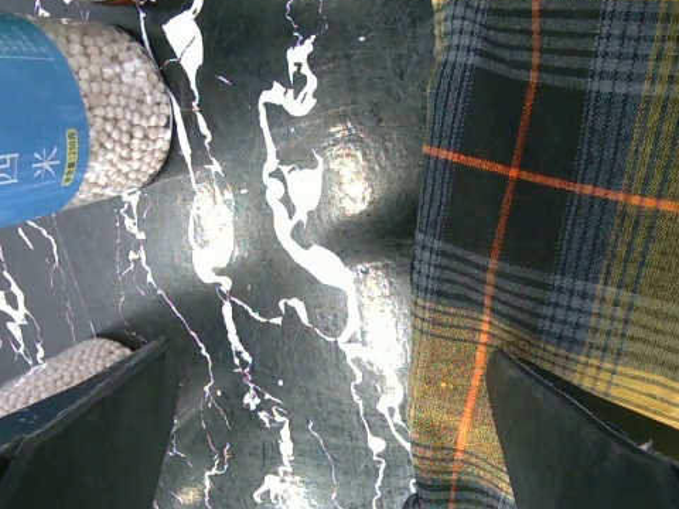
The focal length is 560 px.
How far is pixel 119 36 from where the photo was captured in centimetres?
18.5

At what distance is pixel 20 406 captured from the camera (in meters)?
0.193

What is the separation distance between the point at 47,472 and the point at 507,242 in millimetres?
108

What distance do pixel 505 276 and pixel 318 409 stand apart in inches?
4.01

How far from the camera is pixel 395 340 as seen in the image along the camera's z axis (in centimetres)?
18.7

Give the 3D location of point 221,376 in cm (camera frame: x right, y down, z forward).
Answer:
(-4.8, 5.0, 22.3)

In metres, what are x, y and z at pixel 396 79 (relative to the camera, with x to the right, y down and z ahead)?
(0.016, -0.050, 0.163)

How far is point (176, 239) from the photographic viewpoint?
0.694 ft

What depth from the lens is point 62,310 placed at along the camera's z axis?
0.249m

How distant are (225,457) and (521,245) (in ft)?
0.545

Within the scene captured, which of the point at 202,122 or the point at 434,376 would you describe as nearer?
the point at 434,376

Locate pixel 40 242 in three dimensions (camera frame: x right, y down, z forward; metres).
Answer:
(-0.131, -0.005, 0.241)

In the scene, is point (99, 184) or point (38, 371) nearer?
point (99, 184)

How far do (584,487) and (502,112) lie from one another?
0.084 metres

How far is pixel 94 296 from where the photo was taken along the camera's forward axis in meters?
0.238

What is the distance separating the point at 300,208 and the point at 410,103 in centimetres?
5.0

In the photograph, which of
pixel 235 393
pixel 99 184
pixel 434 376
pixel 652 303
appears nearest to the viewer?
pixel 652 303

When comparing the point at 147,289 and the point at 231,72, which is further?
the point at 147,289

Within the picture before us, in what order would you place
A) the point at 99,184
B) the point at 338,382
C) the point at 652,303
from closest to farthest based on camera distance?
the point at 652,303 → the point at 99,184 → the point at 338,382

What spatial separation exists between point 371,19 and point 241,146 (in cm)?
5.9

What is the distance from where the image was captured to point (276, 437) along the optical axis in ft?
0.728

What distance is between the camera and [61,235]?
235 millimetres

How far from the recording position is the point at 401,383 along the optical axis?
19.1 cm
